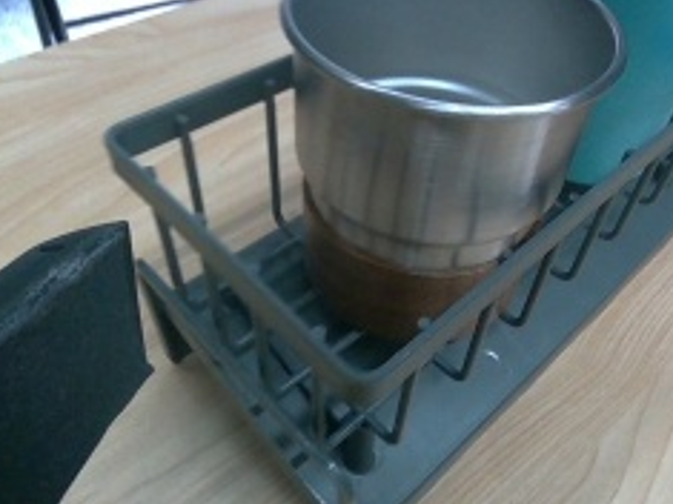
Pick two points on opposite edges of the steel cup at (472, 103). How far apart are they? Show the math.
Physical size ≈ 6.8 cm
Endpoints: (300, 126), (609, 85)
Size in the image = √((609 − 300)² + (126 − 85)²) = 312 px
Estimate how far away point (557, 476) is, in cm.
20.3
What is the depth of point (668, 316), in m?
0.251
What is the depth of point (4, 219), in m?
0.260
